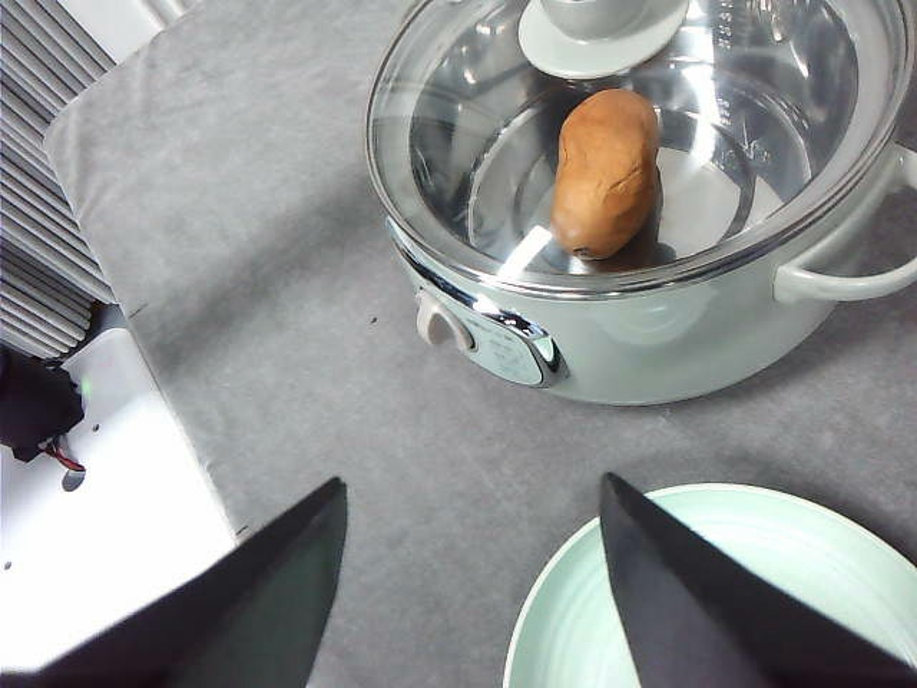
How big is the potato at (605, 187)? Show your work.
Actual size ≈ 9.0 cm
Edge pixels: (598, 258), (616, 89)
Size in pixels = √((616 − 598)² + (258 − 89)²) = 170 px
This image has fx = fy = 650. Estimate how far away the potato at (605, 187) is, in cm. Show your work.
Distance = focal length × actual size / size in pixels = 650 × 9.0 / 170 = 34.4 cm
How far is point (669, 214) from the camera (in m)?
0.38
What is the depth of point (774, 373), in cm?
35.3
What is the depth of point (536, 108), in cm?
41.9
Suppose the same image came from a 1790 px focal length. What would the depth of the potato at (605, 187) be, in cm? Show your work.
Distance = focal length × actual size / size in pixels = 1790 × 9.0 / 170 = 94.8 cm
